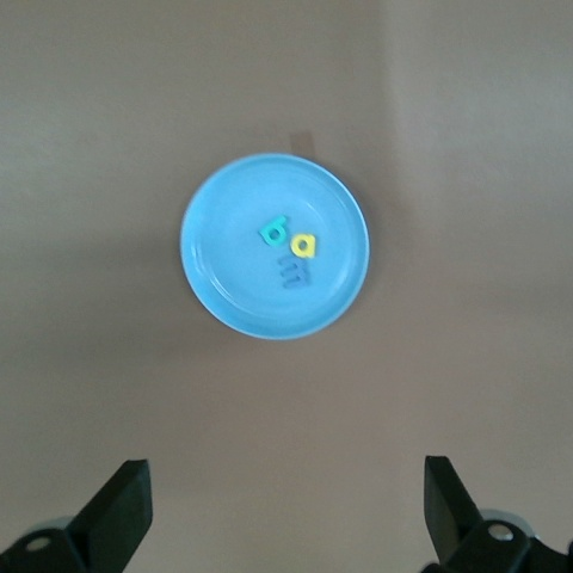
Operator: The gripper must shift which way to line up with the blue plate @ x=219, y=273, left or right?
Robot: left
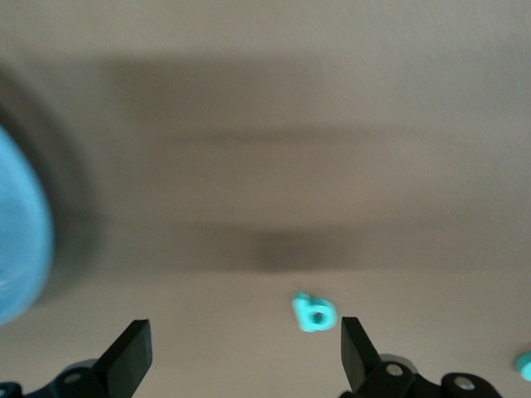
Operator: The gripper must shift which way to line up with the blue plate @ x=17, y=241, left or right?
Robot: left
